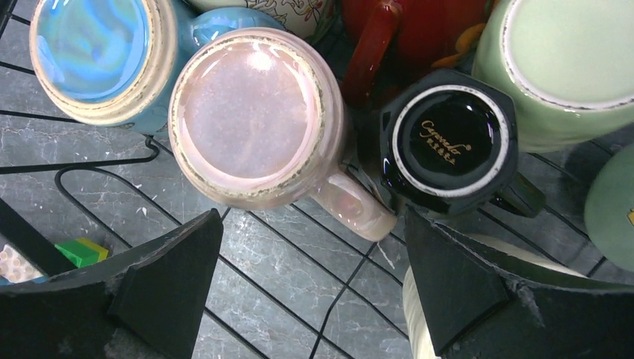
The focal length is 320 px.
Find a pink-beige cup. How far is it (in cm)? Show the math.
Pixel: (260, 121)
Edges: (193, 184), (347, 117)
Span in the image = √((347 - 193)² + (184 - 117)²) = 168 px
Actual span ≈ 7.7 cm
Depth = focal length · actual span / span in the image = 320 · 7.7 / 168 = 14.7 cm
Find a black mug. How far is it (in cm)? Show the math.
Pixel: (436, 141)
Edges: (450, 215), (453, 70)
Span in the image = √((453 - 450)² + (215 - 70)²) = 145 px
Actual span ≈ 6.2 cm
Depth = focal length · actual span / span in the image = 320 · 6.2 / 145 = 13.7 cm
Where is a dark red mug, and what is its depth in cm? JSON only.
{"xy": [430, 29], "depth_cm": 18.0}
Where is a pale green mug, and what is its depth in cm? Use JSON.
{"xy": [555, 51], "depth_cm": 14.1}
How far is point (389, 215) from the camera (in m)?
0.16
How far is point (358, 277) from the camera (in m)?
0.28
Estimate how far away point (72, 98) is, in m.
0.16
